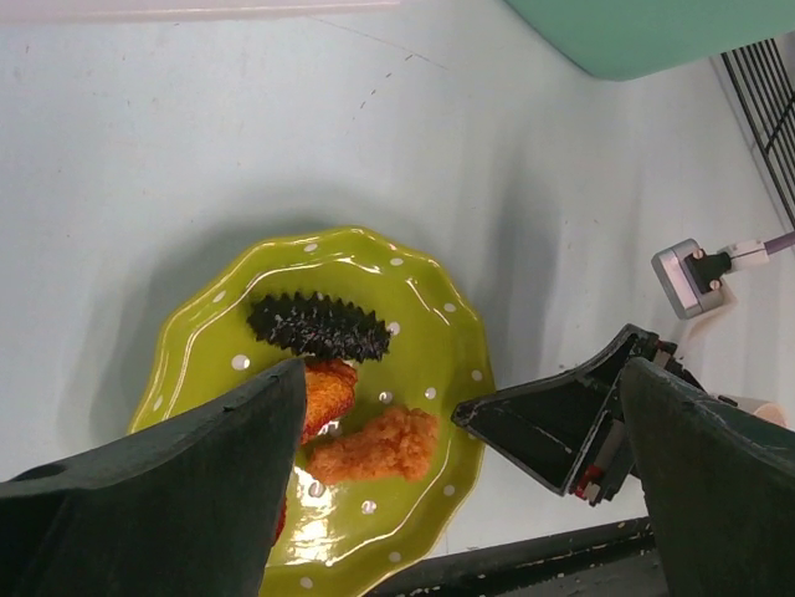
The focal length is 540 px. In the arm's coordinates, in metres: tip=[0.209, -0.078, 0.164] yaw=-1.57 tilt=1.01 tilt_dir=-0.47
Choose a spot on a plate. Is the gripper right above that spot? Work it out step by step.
Plate: pixel (364, 527)
Spot straight below the gripper: (300, 335)
Gap right in the image ≈ 0.040 m
Gap up in the image ≈ -0.111 m
Image right, in the arm's axes = (cos(yaw), sin(yaw)) = (cos(-1.57), sin(-1.57)) = (0.001, -1.000)
Image up, in the arm's axes = (-sin(yaw), cos(yaw)) = (1.000, 0.001)
Move = gap right · image right + gap up · image up = 0.040 · (0.001, -1.000) + (-0.111) · (1.000, 0.001) = (-0.111, -0.040) m
New position = tip + move = (0.209, -0.078) + (-0.111, -0.040) = (0.098, -0.118) m
Length of the move = √((-0.111)² + (-0.040)²) = 0.118 m
Lined up (within 0.02 m)? 0.118 ≥ 0.02, so no
